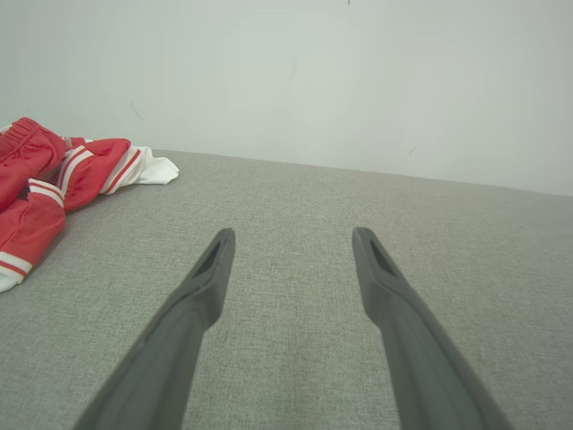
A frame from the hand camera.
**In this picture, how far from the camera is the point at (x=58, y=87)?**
about 60.6 centimeters

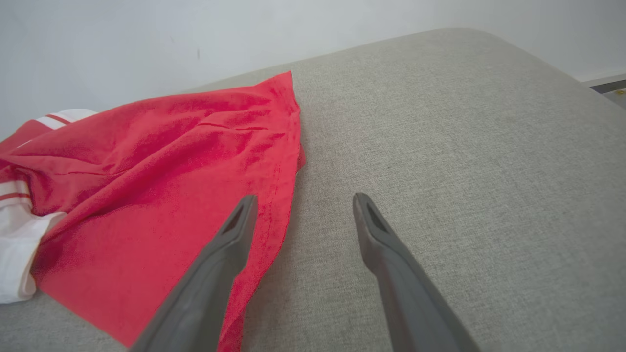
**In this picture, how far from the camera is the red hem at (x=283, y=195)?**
about 17.2 centimeters

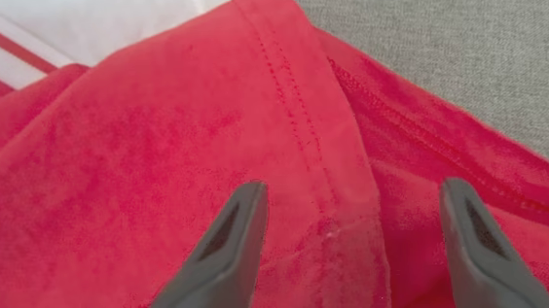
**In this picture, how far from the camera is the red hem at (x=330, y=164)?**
about 13.7 centimeters

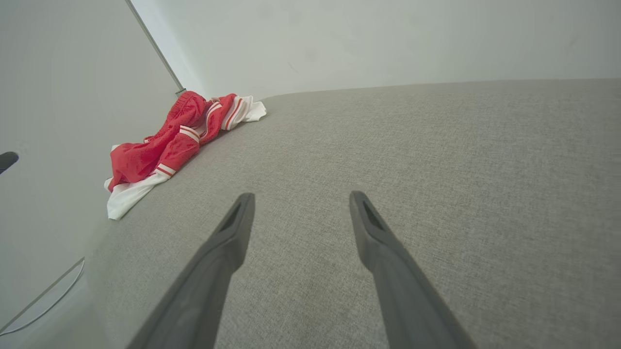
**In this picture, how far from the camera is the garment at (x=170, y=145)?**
about 38.4 centimeters

